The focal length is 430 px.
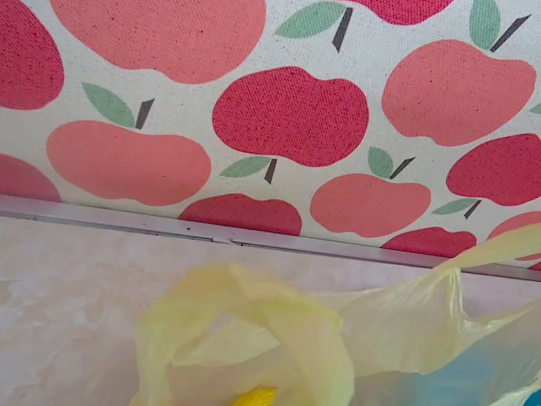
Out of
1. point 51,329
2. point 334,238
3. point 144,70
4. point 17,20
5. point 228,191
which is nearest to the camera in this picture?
point 17,20

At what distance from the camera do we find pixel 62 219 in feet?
1.804

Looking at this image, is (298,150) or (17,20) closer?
(17,20)

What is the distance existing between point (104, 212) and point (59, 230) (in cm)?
6.4

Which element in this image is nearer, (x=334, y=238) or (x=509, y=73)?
(x=509, y=73)

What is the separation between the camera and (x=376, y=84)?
0.472m

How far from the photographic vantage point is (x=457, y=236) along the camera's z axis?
28.60 inches

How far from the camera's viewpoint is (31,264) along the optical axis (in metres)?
0.494

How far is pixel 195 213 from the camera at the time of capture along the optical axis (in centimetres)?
61.0

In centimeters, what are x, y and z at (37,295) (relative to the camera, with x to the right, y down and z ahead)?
(-25.1, 9.2, 48.0)

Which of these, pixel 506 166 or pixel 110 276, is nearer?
pixel 110 276

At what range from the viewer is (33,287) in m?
0.482

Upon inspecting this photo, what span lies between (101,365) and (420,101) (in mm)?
444

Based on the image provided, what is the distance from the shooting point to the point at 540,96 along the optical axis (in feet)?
1.663

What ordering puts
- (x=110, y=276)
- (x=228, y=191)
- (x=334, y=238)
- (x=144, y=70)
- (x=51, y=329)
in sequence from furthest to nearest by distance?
(x=334, y=238) → (x=228, y=191) → (x=110, y=276) → (x=51, y=329) → (x=144, y=70)

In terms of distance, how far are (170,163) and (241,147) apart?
3.54 inches

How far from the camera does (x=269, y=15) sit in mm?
397

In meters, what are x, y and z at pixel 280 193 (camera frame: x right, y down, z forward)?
(0.014, -0.013, 0.597)

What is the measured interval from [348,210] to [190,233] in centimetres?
23.2

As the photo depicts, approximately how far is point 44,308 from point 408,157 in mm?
463

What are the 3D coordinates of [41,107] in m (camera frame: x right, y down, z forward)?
(-0.237, -0.094, 0.451)

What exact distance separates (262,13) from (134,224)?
0.317m

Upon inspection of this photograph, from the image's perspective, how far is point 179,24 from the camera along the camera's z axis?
0.396m
